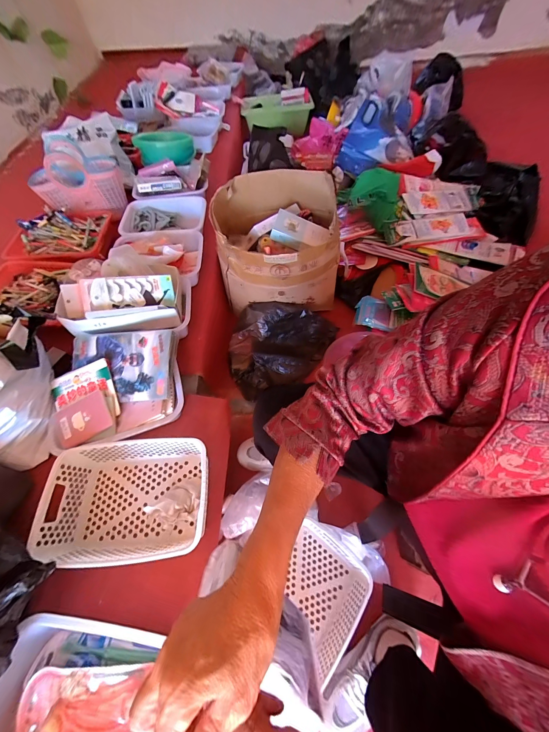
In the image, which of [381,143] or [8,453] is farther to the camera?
[381,143]

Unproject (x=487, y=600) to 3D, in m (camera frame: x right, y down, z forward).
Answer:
(0.175, 0.193, 0.213)

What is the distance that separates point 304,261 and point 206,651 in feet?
2.381

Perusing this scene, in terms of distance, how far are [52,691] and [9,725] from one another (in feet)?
0.257

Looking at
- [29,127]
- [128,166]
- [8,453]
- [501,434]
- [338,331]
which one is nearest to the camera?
[501,434]

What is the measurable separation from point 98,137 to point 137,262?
2.421 feet

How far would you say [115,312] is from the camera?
620 mm

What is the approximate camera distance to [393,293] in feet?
2.762

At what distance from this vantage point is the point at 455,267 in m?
0.846

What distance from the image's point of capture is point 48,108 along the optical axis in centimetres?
167.6

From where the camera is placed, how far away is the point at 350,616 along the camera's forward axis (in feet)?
1.731

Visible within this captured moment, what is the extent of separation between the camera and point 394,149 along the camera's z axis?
3.921 feet

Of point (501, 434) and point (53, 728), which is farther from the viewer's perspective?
point (53, 728)

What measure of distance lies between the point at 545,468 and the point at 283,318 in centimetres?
77.1

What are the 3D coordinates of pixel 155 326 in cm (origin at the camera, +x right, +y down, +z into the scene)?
(-31.6, -10.5, 69.2)

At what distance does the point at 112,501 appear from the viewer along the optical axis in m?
0.558

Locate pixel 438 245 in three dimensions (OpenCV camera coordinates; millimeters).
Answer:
(576, -423, 913)

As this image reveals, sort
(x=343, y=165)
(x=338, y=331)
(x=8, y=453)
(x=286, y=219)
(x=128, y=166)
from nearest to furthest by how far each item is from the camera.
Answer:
(x=8, y=453) < (x=286, y=219) < (x=338, y=331) < (x=128, y=166) < (x=343, y=165)

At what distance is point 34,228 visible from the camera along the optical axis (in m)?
0.914

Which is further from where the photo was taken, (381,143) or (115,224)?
(381,143)

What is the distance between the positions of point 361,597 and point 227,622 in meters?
0.506

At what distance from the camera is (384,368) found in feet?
0.748

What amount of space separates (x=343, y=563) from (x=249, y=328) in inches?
27.35
